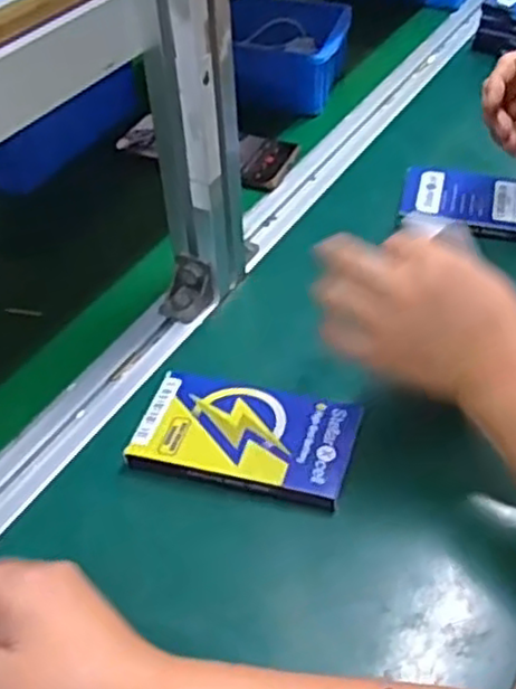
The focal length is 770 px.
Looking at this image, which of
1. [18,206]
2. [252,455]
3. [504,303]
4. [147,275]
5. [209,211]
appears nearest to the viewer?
[504,303]

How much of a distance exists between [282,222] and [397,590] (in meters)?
0.359

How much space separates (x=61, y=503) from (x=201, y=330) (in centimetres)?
17.2

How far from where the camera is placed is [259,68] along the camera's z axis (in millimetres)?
854

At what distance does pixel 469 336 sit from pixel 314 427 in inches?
4.98

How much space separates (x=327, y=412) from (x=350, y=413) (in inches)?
0.57

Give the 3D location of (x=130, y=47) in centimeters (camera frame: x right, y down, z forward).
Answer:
(-7.4, -17.4, 49.0)

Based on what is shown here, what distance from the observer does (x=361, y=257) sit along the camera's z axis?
0.443 metres

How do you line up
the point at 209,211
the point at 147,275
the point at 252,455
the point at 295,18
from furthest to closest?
the point at 295,18
the point at 147,275
the point at 209,211
the point at 252,455

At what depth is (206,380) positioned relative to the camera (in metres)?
0.533

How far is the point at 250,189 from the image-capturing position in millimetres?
718

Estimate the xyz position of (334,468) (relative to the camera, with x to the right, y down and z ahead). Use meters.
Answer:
(0.047, 0.076, 0.466)

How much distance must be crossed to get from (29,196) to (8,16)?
32.3 cm

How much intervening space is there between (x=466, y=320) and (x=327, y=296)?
0.275 feet

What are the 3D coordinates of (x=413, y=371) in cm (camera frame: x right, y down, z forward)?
(8.6, 1.5, 42.3)

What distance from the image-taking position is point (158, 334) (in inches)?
22.94

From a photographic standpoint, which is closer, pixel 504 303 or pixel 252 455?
pixel 504 303

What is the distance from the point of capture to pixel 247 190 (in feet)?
2.352

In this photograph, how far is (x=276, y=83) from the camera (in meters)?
0.836

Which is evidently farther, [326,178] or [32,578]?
[326,178]

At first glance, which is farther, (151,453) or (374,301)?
(151,453)

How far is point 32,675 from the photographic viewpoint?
320mm

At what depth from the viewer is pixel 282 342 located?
0.565 m
